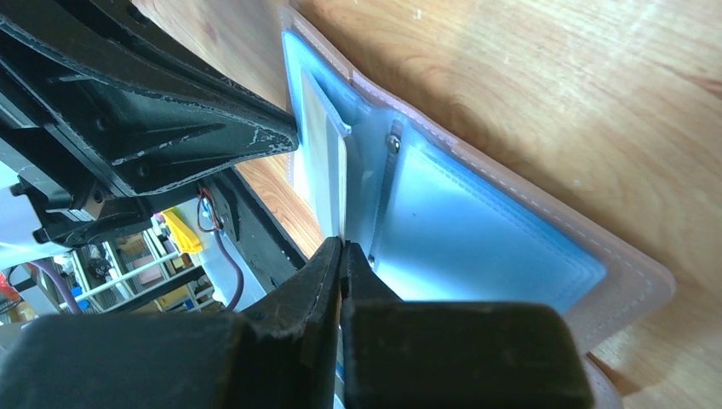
The depth at the spot at 696,355 is 81 mm.
The spot at 614,83 lies at roughly 72 mm from the camera.
A straight line from the spot at 614,83 to the spot at 239,22 would be 185 mm long.
Comparing the spot at 186,34 and the spot at 377,116, the more distant object is the spot at 186,34.
The depth at the spot at 599,86 is 75 mm.
Comparing how far the spot at 329,267 and the spot at 239,22 are from the camera, the farther is the spot at 239,22.
As the crow flies, the spot at 329,267 to the spot at 186,34 is 253 mm.
